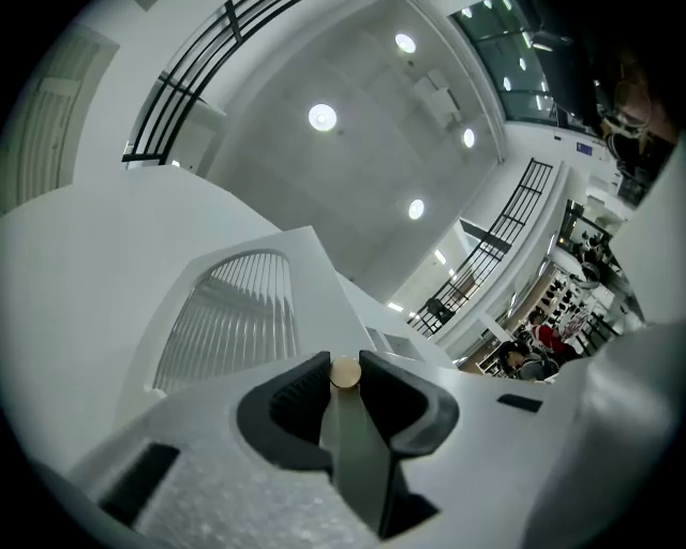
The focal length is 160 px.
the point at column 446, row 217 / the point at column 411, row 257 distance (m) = 2.08
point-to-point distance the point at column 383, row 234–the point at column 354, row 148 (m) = 2.86
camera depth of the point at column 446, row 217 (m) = 5.28
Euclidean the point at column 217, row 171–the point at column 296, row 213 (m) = 2.33
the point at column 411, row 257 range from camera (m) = 6.04
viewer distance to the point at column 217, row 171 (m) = 2.45
